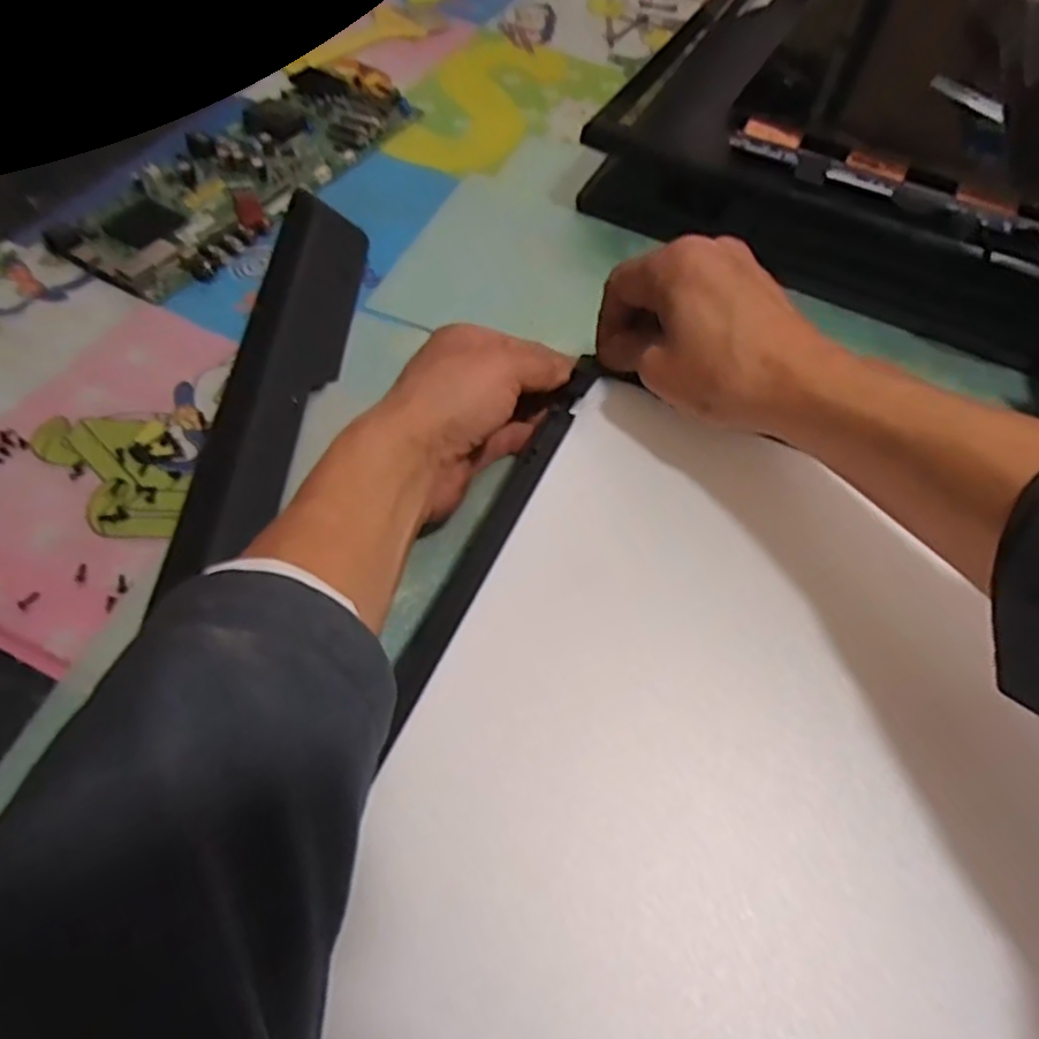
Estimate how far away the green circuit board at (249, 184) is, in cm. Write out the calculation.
Opposite edges: (96, 276), (383, 76)
Real span ≈ 25.7 cm
Span in pixels = √((383 − 96)² + (276 − 76)²) = 350 px
Focal length ≈ 730 px
Distance = focal length × real span ÷ span in pixels = 730 × 25.7 ÷ 350 = 53.6 cm
